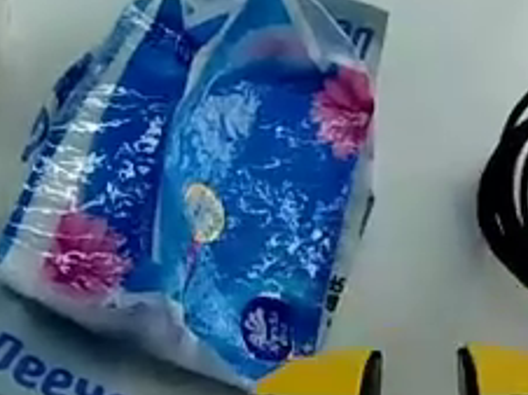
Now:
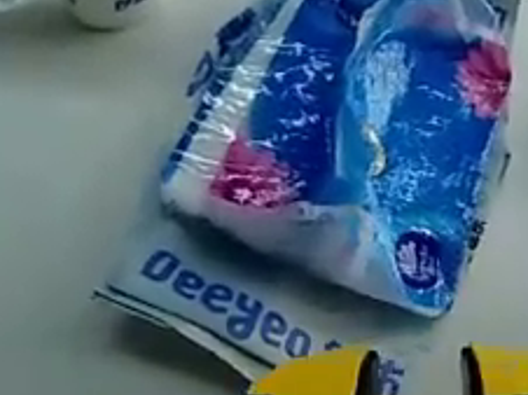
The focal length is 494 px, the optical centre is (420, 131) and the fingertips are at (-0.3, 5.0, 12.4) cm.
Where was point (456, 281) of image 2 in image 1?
[315, 348]
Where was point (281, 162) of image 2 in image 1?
[113, 230]
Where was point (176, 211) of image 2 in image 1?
[14, 291]
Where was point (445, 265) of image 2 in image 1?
[300, 331]
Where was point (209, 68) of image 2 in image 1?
[44, 127]
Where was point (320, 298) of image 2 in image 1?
[163, 376]
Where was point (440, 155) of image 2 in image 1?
[291, 205]
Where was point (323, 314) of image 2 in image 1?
[169, 392]
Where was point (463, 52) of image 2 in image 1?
[319, 83]
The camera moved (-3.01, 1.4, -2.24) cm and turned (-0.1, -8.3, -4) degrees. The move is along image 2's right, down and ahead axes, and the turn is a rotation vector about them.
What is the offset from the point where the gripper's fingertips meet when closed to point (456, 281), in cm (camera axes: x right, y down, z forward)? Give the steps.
Match in image 1: (315, 348)
Lens distortion: too large to triangulate
Depth ≈ 17.2 cm
Right of the camera ≈ 1.3 cm
Down from the camera ≈ 5.4 cm
From the fingertips = (right, down, depth) - fingertips = (1.3, 5.4, 17.2) - (-0.3, 5.0, 12.4) = (1.6, 0.4, 4.8) cm
Between the fingers? no
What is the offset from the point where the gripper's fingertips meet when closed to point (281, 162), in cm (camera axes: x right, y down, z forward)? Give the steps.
Match in image 1: (113, 230)
Lens distortion: too large to triangulate
Depth ≈ 16.1 cm
Right of the camera ≈ -4.7 cm
Down from the camera ≈ 1.0 cm
From the fingertips = (right, down, depth) - fingertips = (-4.7, 1.0, 16.1) - (-0.3, 5.0, 12.4) = (-4.4, -4.0, 3.7) cm
Between the fingers? no
